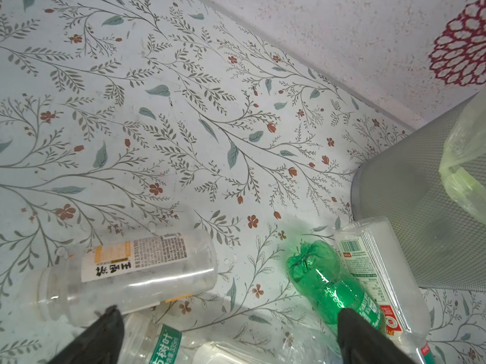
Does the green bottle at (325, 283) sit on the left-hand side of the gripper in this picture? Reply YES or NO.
NO

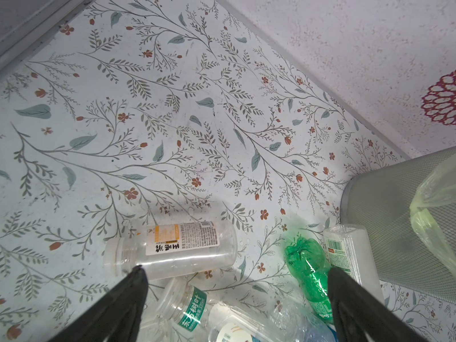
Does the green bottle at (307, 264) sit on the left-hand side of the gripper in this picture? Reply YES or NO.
NO

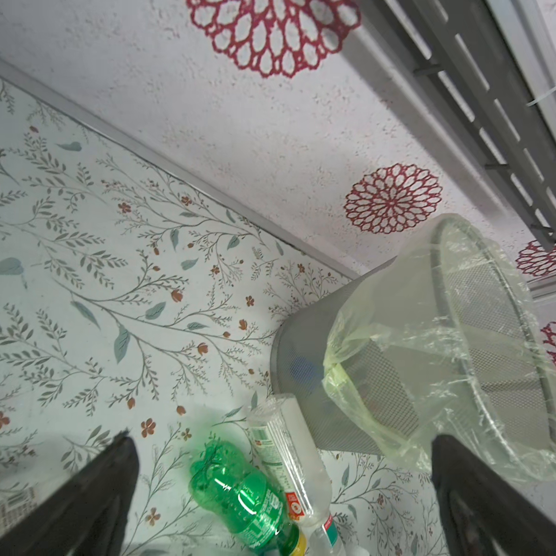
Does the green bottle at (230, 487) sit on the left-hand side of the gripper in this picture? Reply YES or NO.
YES

